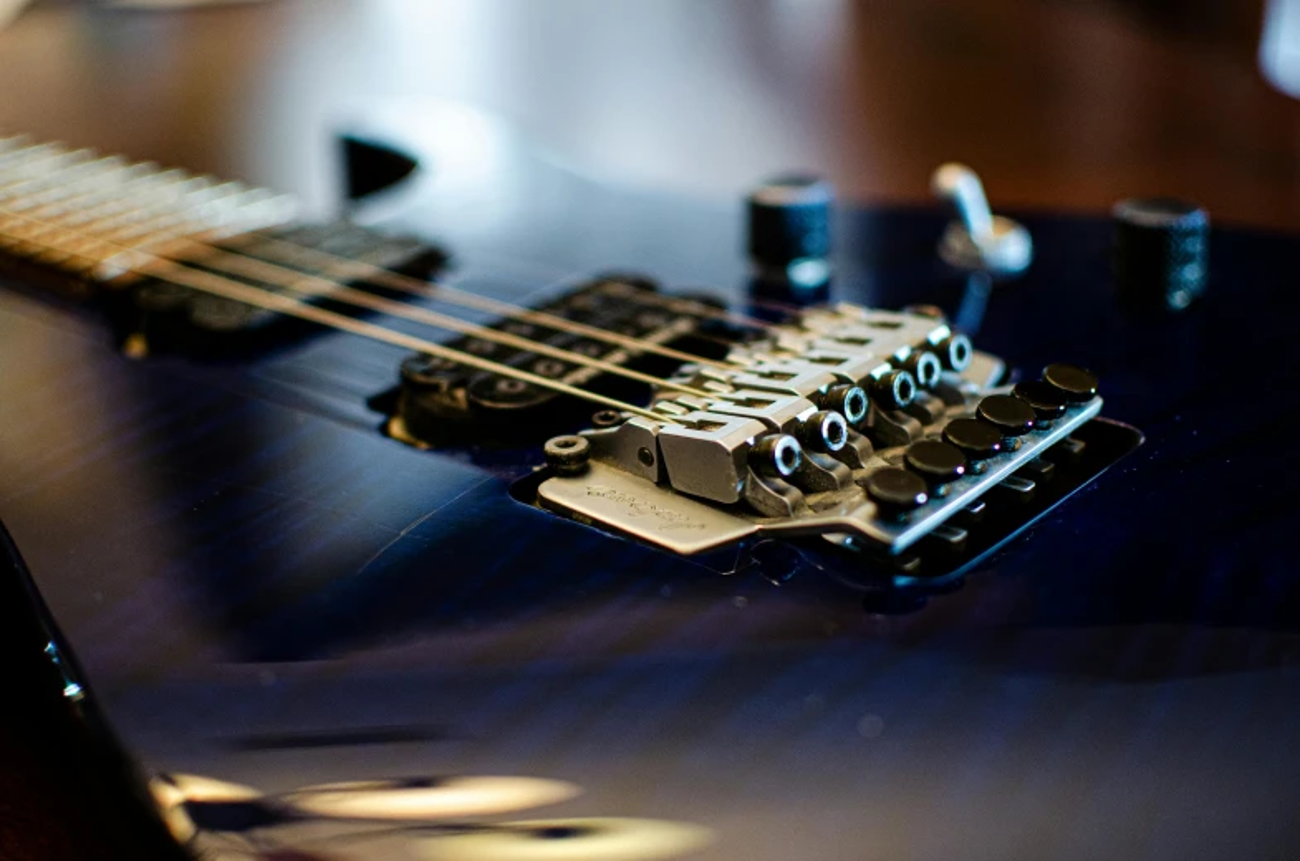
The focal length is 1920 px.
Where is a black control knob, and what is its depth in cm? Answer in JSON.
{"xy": [1160, 252], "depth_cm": 32.8}
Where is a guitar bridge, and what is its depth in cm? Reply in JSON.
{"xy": [842, 449], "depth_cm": 26.5}
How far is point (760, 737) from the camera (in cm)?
23.2
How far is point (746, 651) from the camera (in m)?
0.24
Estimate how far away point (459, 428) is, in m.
0.29
